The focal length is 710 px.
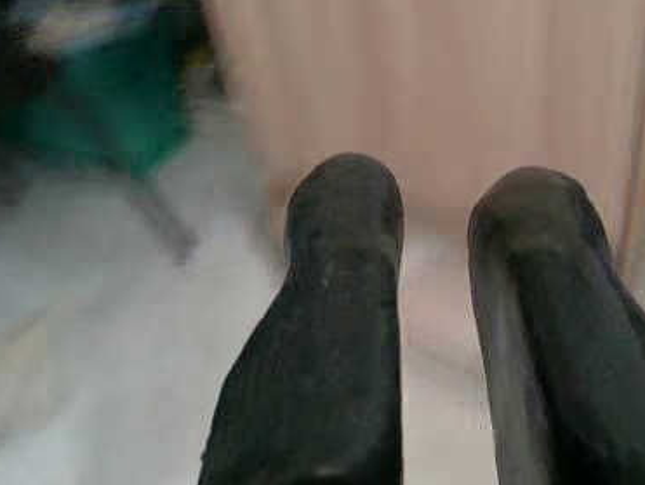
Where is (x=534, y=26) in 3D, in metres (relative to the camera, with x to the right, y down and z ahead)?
(0.223, -0.227, 0.716)

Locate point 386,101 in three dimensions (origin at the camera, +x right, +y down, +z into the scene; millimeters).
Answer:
(81, -178, 884)

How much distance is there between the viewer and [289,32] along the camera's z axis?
0.89m

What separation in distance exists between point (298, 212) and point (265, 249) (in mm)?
1021

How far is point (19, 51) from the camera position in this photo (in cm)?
87.1

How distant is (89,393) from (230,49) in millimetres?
483

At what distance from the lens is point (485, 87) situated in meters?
0.80

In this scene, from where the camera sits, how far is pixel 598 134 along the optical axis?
0.77 m

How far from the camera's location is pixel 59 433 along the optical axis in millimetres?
919

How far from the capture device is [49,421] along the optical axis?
3.065 ft

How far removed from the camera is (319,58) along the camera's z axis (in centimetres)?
88.9

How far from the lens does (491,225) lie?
8.7 centimetres

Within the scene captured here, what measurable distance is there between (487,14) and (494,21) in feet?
0.04

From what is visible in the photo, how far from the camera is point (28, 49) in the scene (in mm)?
871

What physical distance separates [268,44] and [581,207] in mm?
869

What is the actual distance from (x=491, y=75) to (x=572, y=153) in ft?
0.44

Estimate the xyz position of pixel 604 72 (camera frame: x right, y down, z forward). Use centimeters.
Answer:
(29.6, -17.9, 71.2)
